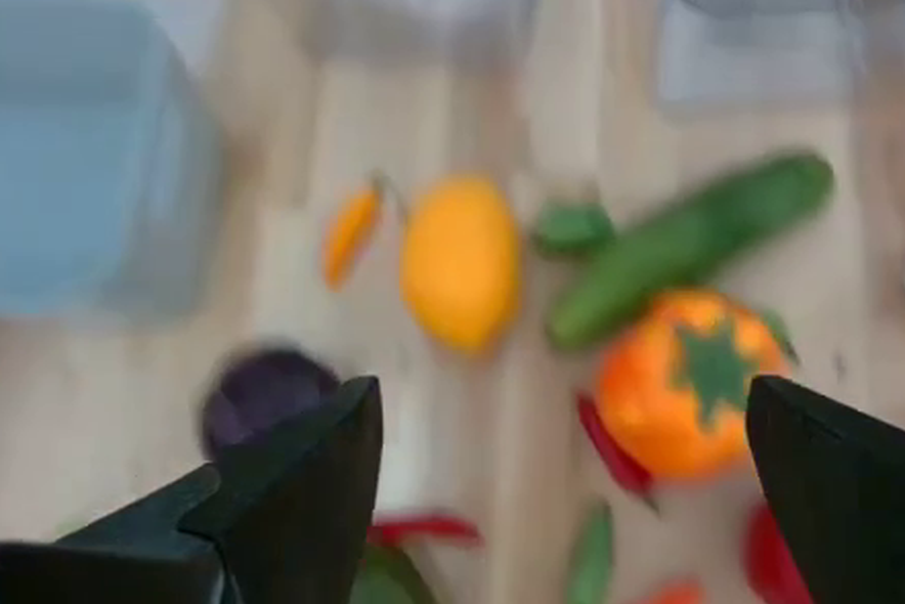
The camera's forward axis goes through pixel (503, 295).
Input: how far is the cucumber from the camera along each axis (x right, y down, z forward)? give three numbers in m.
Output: (0.087, -0.024, 0.307)
